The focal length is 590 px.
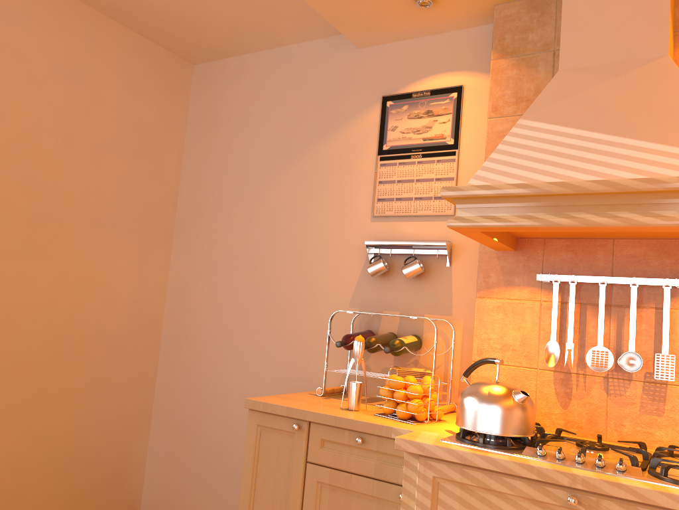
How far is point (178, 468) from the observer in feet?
10.8

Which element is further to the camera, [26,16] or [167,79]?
[167,79]

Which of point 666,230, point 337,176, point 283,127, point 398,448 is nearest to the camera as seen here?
point 666,230

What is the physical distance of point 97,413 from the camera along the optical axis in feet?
10.3

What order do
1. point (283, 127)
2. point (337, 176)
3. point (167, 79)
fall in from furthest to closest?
point (167, 79) → point (283, 127) → point (337, 176)

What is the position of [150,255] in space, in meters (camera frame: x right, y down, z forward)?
(-1.09, 0.01, 3.41)

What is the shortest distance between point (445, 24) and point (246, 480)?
7.06ft

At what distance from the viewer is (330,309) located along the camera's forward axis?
2899 millimetres

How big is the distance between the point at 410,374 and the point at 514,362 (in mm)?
408

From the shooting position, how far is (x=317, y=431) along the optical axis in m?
2.15

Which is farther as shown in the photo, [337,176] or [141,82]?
[141,82]

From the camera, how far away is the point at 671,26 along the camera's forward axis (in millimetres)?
1970

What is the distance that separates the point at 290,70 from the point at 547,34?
4.67 ft

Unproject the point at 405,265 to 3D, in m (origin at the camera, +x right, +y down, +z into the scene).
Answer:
(0.30, 0.05, 2.64)

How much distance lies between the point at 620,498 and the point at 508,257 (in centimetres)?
103

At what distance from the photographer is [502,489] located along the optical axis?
1640 millimetres

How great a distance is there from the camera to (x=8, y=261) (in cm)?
271

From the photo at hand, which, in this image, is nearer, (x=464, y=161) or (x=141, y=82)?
(x=464, y=161)

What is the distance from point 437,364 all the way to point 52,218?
6.49 feet

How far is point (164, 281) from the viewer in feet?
11.5

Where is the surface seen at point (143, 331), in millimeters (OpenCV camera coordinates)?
(-1125, 436, 3375)

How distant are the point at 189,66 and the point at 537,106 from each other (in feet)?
7.79

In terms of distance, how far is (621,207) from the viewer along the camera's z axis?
1.66 m
